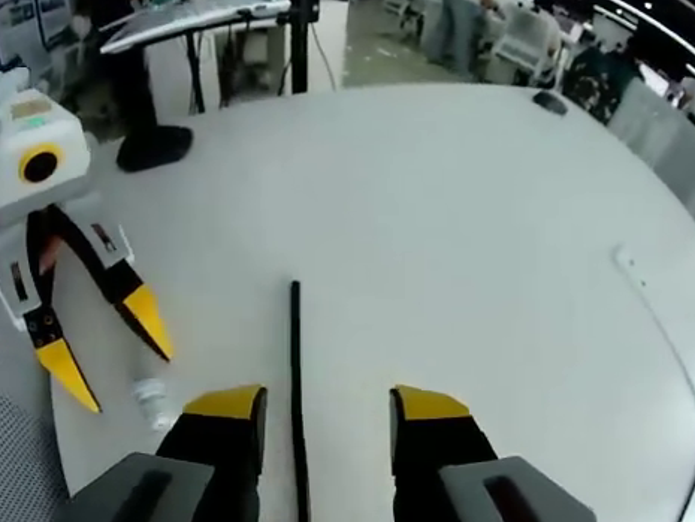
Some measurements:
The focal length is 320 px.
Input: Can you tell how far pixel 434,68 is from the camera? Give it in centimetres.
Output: 278
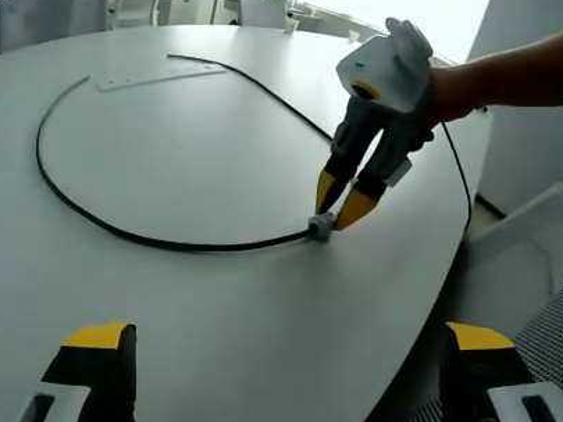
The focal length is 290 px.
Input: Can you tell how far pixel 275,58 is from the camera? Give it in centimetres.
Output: 80
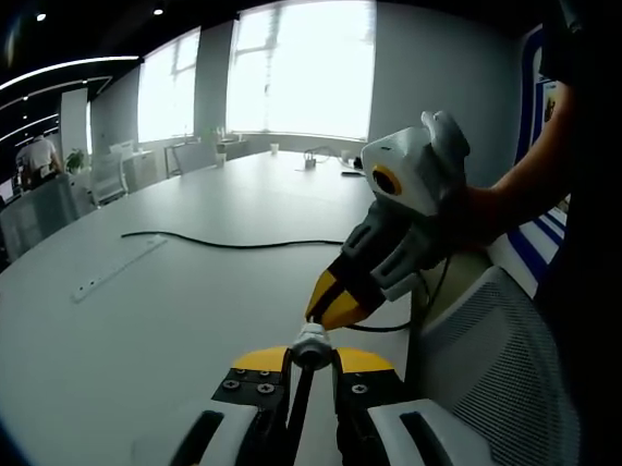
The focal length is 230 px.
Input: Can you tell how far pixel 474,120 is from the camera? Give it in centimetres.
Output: 166
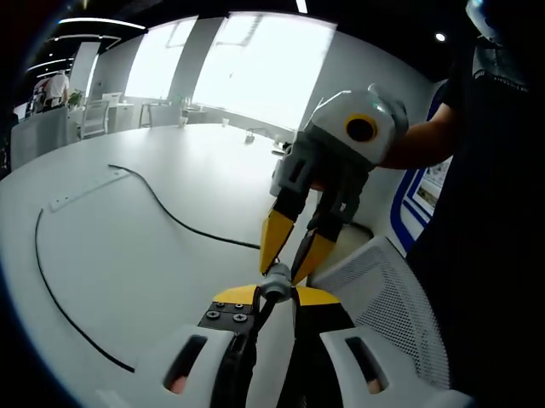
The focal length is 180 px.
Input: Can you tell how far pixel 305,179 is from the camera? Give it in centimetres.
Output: 15
